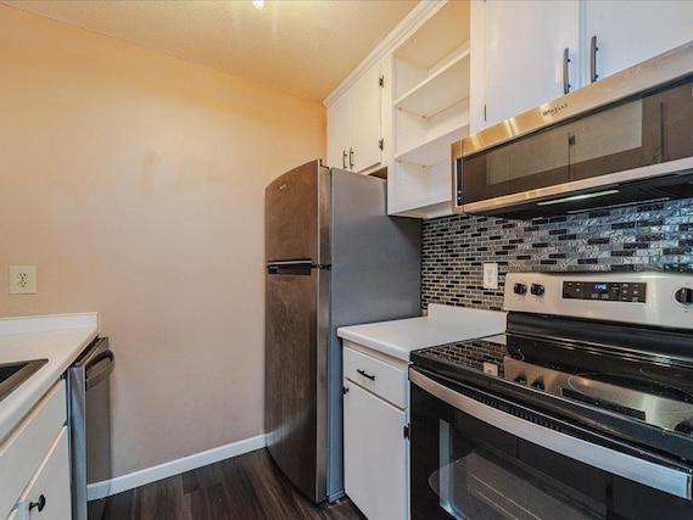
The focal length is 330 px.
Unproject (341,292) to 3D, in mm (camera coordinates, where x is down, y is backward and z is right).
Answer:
(160, -1595, -21)

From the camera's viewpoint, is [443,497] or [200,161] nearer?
[443,497]

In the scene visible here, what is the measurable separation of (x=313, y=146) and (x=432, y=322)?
149 centimetres

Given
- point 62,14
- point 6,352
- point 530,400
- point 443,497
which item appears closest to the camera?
point 530,400

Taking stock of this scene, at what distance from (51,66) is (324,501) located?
8.19 feet

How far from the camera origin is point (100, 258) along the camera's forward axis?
175 centimetres

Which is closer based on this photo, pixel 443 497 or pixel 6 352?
pixel 443 497

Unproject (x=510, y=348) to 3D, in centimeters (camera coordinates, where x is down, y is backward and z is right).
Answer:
(31, -112, 57)

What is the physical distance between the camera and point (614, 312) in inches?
39.6

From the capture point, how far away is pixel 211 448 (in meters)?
1.99

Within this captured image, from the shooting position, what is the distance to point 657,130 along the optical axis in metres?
0.74

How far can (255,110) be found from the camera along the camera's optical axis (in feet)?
7.10

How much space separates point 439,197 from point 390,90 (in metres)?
0.69

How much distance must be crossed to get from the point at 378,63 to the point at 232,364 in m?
1.96

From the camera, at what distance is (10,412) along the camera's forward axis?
67cm

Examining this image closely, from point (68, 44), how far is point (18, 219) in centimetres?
91

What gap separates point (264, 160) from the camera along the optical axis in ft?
7.20

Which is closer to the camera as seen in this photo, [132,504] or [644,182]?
[644,182]

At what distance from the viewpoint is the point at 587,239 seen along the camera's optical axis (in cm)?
120

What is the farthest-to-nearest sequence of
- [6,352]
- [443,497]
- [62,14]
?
[62,14] → [6,352] → [443,497]

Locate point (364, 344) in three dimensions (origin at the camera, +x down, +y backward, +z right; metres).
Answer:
(0.35, -1.36, 0.08)

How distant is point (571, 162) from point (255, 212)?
5.75ft

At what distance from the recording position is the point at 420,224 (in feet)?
6.36
